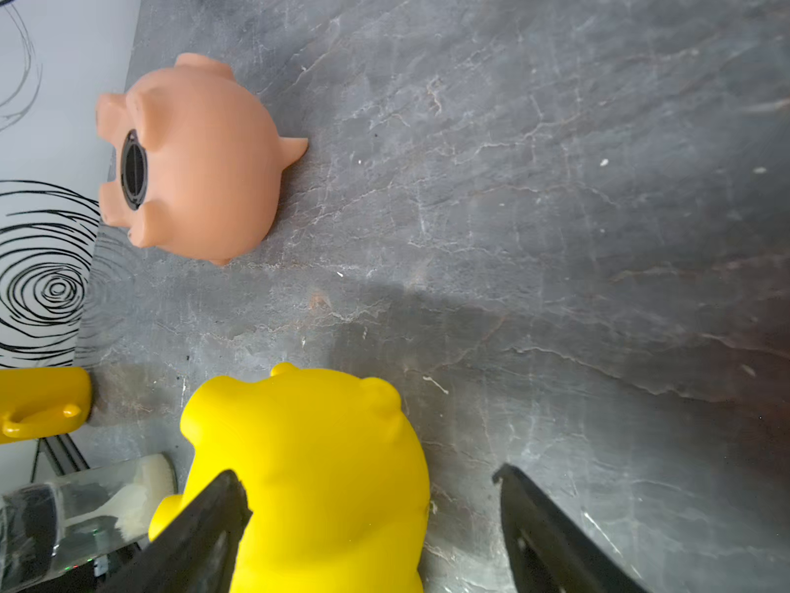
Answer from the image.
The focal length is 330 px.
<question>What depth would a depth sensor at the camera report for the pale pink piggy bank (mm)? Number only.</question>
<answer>185</answer>
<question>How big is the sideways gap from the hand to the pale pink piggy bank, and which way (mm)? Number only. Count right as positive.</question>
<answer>-97</answer>
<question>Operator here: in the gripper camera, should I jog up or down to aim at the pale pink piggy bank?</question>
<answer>up</answer>
